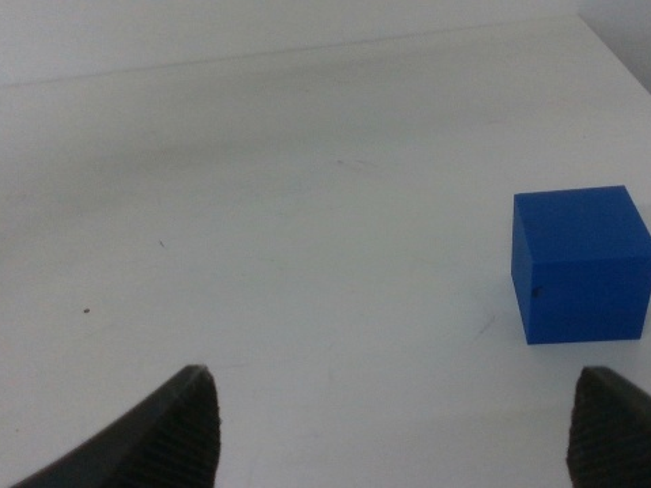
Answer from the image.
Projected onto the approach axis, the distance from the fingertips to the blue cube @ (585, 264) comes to 0.136 m.
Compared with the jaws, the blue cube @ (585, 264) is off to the right.
